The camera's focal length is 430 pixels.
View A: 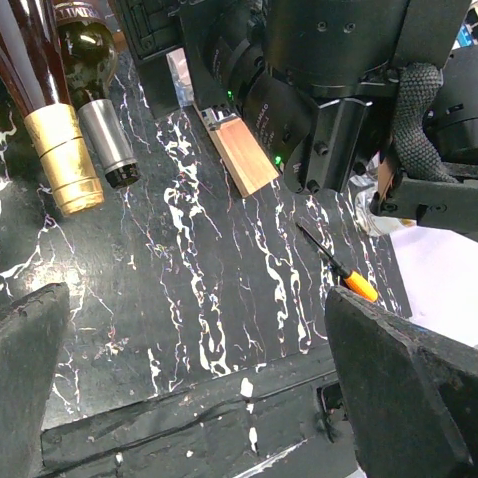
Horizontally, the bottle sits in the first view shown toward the left.
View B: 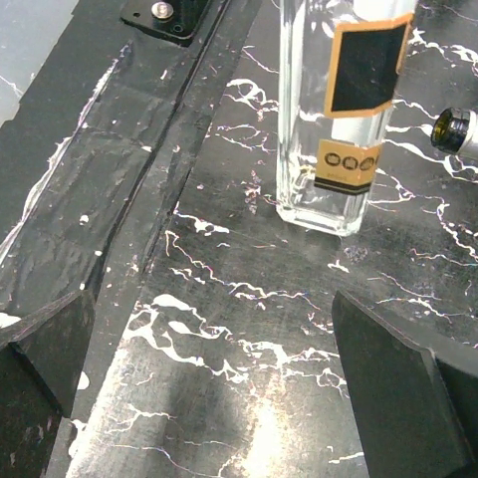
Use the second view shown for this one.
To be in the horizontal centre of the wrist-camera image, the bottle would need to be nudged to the left.
